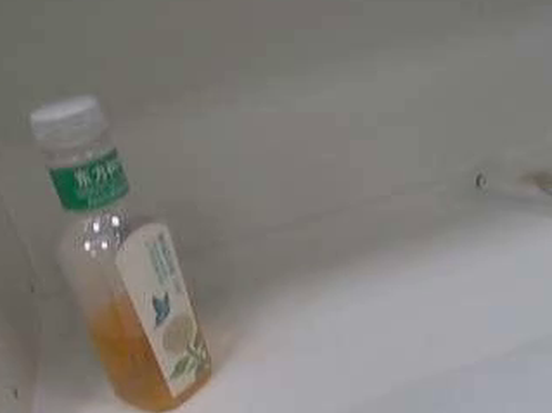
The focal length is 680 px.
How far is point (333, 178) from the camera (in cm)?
67.4
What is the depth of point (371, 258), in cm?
60.1
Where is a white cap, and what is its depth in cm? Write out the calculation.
Pixel: (70, 123)
Endpoints: (33, 134), (103, 114)
Span in the image = √((103 - 33)² + (134 - 114)²) = 73 px
Physical span ≈ 4.0 cm
Distance = focal length × physical span / span in the image = 680 × 4.0 / 73 = 37.3 cm
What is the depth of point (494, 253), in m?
0.570
